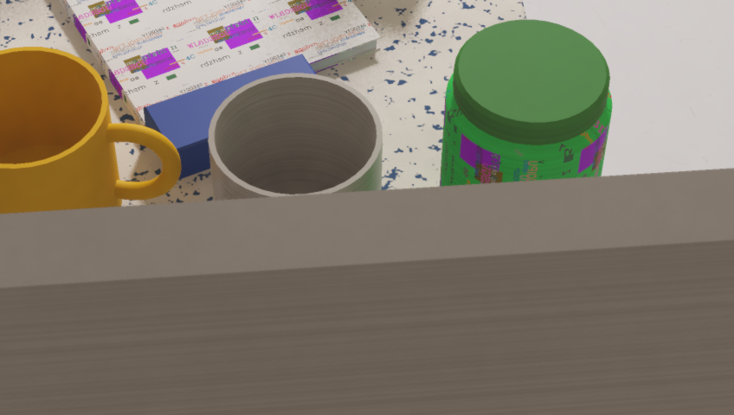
distance camera the mug near (x=56, y=120)
No need to be exact. Spell it out.
Answer: Nine hundred sixty-two millimetres
Which is closer to where the photo was taken from, pixel (x=251, y=9) or pixel (x=642, y=159)?
Answer: Pixel (x=251, y=9)
What's the distance from my viewpoint to pixel (x=551, y=48)? No need to be exact. Spell it out.
Answer: Eight hundred twenty-six millimetres
Compute the depth of pixel (x=195, y=43) in camera coordinates. No need to be exact. Spell it out.
Answer: One thousand twenty-five millimetres
Say whether pixel (x=280, y=40) sits closer to the lens than pixel (x=618, y=126) does.
Answer: Yep
Tell me the distance from the viewpoint to pixel (x=519, y=29). No need to be exact. Spell it out.
Answer: Eight hundred thirty-four millimetres
How far is pixel (x=618, y=126) from the mug near (x=56, y=120)? No need to be exact. Spell it out.
Answer: One thousand forty-six millimetres
